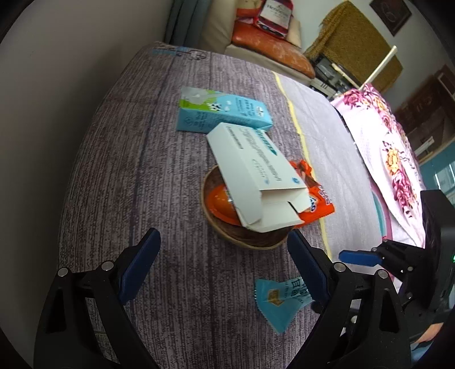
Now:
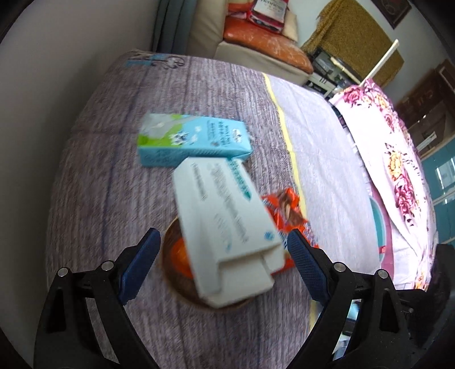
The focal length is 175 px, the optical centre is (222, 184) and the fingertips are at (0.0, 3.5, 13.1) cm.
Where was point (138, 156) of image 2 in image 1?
[173, 122]
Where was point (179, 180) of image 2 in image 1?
[217, 136]
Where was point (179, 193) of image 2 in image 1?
[215, 147]
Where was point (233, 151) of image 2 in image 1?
[258, 121]
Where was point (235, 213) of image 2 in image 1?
[267, 161]
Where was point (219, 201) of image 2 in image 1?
[253, 151]
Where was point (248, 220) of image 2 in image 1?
[278, 167]
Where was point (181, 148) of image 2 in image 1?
[217, 113]
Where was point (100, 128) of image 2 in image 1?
[135, 98]
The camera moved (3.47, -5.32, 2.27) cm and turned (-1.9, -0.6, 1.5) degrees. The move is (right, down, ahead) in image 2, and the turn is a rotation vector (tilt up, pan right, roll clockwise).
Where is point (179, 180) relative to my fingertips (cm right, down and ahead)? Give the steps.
Match in image 1: (217, 136)
Lens distortion: small
With the camera's turn undone = (217, 136) rotated by (1.9, 0.6, -1.5) degrees = (217, 130)
Disparity in y = 130 − 180 = -50 px
Pixels from centre = 130 − 184 = -54 px
Depth = (focal length × move down − pixels from centre × move ahead) ÷ disparity = (175 × (-5.32) − (-54) × 2.27) ÷ (-50) = (-931 − (-122.58)) ÷ (-50) = -808.42 ÷ (-50) = 16.2 cm
Right of the camera ≈ -4.1 cm
Down from the camera ≈ -0.5 cm
From the fingertips = (right, down, depth) − fingertips = (-4.1, -0.5, 16.2) − (0.0, 3.5, 13.1) = (-4.1, -4.0, 3.1) cm
Between the fingers? no
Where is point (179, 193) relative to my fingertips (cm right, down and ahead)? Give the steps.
Match in image 1: (215, 147)
Lens distortion: small
With the camera's turn undone = (215, 147) rotated by (1.9, 0.6, -1.5) degrees = (216, 141)
Disparity in y = 141 − 193 = -52 px
Pixels from centre = 141 − 184 = -43 px
Depth = (focal length × move down − pixels from centre × move ahead) ÷ disparity = (175 × (-5.32) − (-43) × 2.27) ÷ (-52) = (-931 − (-97.61)) ÷ (-52) = -833.39 ÷ (-52) = 16.0 cm
Right of the camera = (x − centre x) × depth ÷ focal length = (179 − 222) × 16.0 ÷ 175 = -3.9 cm
Down from the camera = (y − centre y) × depth ÷ focal length = (193 − 184) × 16.0 ÷ 175 = 0.8 cm
From the fingertips = (right, down, depth) − fingertips = (-3.9, 0.8, 16.0) − (0.0, 3.5, 13.1) = (-3.9, -2.7, 2.9) cm
Between the fingers? no
